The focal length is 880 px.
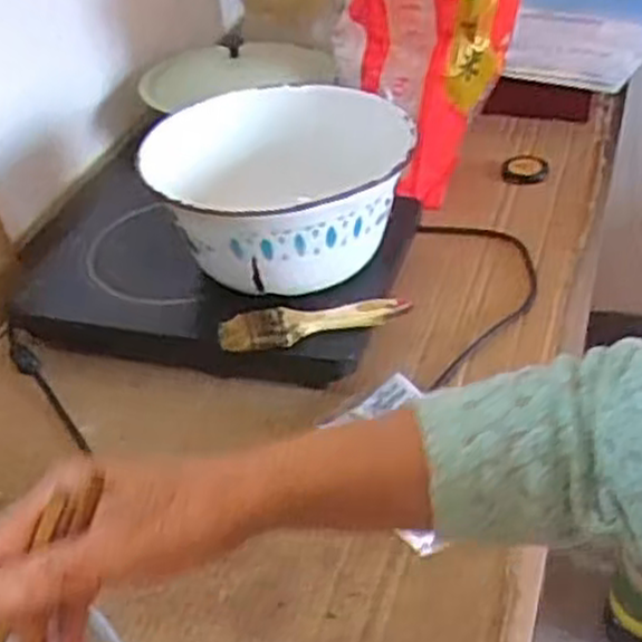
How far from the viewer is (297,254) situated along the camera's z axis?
77.3cm

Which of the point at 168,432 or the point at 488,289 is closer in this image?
the point at 168,432

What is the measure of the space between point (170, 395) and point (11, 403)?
147 millimetres

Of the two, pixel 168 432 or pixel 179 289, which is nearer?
pixel 168 432

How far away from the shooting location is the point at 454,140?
3.586 feet

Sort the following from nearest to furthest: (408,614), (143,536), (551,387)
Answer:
1. (143,536)
2. (551,387)
3. (408,614)

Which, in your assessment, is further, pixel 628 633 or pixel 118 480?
pixel 628 633

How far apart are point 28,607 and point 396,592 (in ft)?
1.072

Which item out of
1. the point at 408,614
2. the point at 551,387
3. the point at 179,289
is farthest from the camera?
the point at 179,289

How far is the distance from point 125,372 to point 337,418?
0.224 meters

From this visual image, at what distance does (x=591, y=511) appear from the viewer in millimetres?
405

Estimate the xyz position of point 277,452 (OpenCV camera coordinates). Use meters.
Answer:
(-0.019, 0.057, 0.374)

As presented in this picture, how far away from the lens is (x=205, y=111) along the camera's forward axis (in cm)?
91.7

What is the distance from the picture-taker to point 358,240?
31.42 inches

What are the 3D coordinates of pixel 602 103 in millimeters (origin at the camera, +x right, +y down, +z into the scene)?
(359, -273, 1171)

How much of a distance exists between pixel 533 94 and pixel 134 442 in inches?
30.02

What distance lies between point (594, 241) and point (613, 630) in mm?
744

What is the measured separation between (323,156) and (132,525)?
0.664 metres

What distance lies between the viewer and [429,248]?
938mm

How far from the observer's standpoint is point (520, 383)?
0.416 metres

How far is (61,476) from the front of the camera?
1.163 ft

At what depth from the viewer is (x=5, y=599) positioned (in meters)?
0.335

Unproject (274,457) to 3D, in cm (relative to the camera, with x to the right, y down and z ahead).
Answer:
(-2.0, 5.9, 37.1)
